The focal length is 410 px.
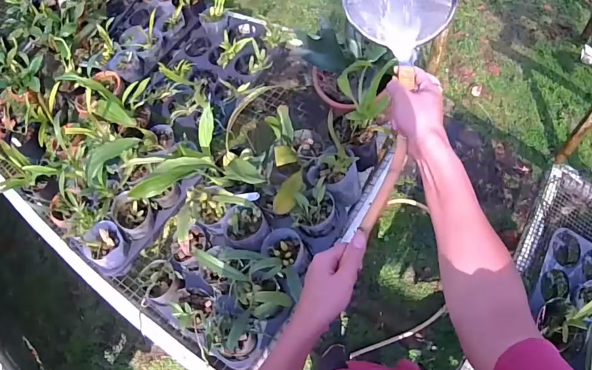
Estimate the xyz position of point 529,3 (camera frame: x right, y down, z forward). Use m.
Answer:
(1.383, -1.064, 1.919)

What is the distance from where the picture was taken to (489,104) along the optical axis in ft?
5.60

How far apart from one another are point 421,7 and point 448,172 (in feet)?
1.07

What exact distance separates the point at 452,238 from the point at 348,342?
102.8 cm

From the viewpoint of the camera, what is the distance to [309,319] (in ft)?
1.56

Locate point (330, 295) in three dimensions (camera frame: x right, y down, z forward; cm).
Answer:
(4.3, 13.8, 48.9)

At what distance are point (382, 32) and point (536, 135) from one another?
1355mm

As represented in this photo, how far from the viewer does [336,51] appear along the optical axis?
2.998 ft

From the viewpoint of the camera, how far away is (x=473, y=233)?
42.8 cm

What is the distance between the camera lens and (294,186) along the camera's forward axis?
86.0 cm

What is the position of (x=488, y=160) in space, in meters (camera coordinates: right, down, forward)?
(0.836, -0.102, 1.617)

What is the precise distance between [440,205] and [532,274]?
598 mm

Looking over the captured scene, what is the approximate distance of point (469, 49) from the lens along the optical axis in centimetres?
181.6

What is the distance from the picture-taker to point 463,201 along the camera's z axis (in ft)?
1.45

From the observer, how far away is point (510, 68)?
1.75 meters

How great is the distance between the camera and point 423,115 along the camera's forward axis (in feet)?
1.63
